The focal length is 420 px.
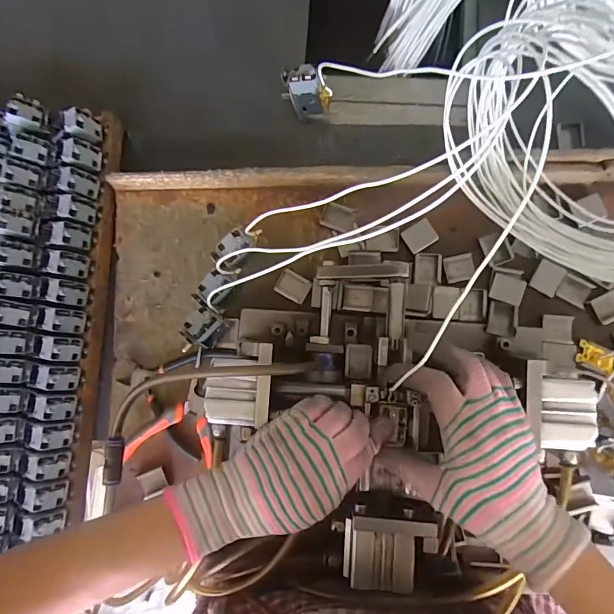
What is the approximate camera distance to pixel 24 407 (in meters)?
0.416

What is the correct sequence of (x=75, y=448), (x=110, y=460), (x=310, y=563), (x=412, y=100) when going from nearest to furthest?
1. (x=110, y=460)
2. (x=310, y=563)
3. (x=75, y=448)
4. (x=412, y=100)

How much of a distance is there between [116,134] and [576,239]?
0.475 meters

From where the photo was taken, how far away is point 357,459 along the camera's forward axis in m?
0.317

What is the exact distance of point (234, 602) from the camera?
0.388m

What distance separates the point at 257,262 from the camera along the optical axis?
0.411 metres

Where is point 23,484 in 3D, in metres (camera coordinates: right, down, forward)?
(-0.270, 0.169, 0.402)

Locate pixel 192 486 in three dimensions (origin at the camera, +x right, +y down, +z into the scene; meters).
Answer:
(-0.086, 0.134, 0.314)

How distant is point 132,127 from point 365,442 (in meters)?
0.435

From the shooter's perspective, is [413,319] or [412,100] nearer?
[413,319]

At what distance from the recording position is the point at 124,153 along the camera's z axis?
19.16 inches

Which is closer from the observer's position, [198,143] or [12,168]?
[12,168]

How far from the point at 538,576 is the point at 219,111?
0.528 meters

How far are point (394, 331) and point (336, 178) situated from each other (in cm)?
16.7

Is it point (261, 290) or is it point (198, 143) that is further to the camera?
point (198, 143)

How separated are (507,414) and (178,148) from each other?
17.48 inches

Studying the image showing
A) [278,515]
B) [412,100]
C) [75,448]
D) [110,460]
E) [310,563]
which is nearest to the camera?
[278,515]

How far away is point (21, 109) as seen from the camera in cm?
42.4

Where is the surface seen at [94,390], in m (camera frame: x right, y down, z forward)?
(-0.226, 0.089, 0.448)

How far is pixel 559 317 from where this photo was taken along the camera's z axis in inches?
16.41

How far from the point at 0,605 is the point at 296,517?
198 millimetres

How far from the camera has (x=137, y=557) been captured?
1.125 ft

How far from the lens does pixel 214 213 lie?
1.495 feet
